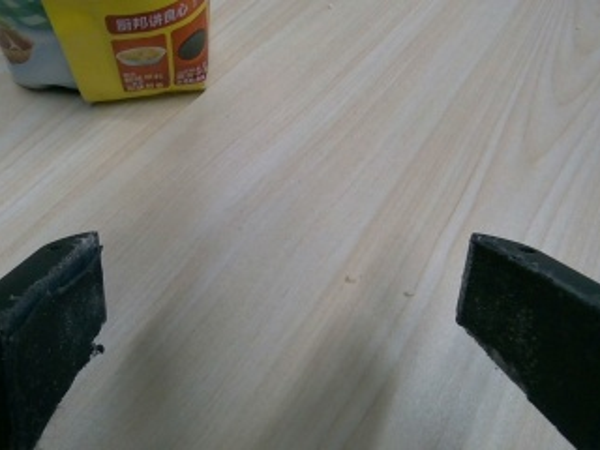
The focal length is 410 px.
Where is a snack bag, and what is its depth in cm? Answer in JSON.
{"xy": [134, 42], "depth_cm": 12.5}
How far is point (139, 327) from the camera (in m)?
0.117
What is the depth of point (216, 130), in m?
0.156
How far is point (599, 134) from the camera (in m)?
0.165
